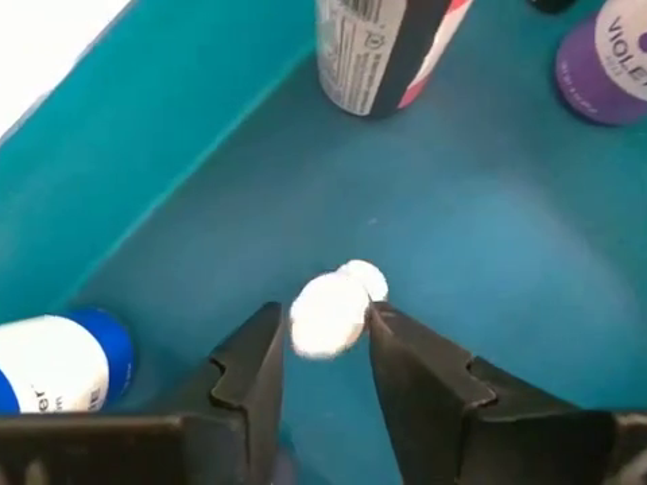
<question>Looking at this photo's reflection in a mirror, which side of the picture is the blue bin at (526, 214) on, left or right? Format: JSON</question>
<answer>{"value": "left"}</answer>
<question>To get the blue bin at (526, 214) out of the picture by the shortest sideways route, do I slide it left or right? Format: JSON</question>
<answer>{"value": "right"}</answer>
